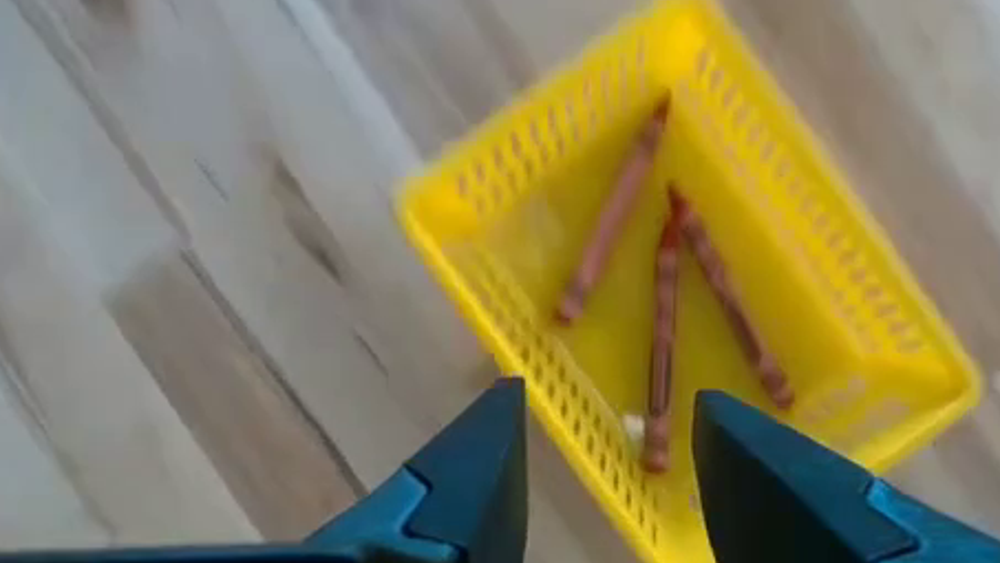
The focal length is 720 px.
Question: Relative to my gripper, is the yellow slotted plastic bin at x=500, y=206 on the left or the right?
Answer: Left

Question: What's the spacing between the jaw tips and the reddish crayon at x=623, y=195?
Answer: Around 16.2 cm

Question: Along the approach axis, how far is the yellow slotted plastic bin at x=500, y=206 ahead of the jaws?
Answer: Around 16.1 cm

